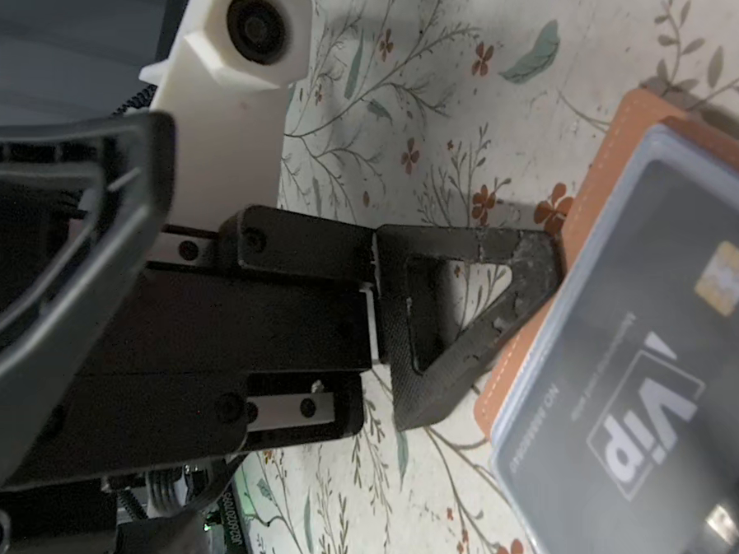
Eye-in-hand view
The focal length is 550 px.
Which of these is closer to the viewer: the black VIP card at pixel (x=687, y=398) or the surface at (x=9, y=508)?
The black VIP card at pixel (x=687, y=398).
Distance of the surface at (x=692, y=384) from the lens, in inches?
~3.9 inches.
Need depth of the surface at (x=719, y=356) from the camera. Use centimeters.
~9.3 centimeters.
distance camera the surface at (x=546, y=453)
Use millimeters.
~135 millimeters.
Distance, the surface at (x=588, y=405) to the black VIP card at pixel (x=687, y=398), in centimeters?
~2.7 centimeters.
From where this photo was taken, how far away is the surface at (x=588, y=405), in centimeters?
~12.3 centimeters.
